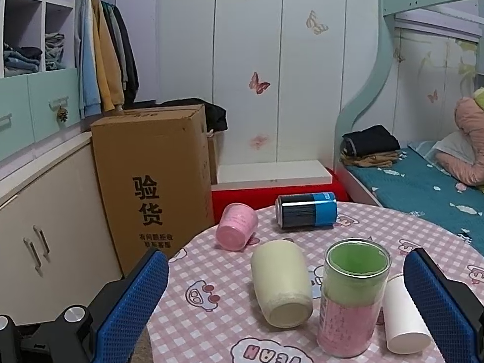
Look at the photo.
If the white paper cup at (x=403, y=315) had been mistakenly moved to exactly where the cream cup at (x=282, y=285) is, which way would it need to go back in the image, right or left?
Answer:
Right
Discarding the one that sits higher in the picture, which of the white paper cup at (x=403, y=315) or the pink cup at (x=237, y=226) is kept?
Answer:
The white paper cup
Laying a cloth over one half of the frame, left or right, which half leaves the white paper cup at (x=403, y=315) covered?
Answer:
Right
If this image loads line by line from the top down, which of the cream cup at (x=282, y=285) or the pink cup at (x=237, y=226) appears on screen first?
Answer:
The pink cup
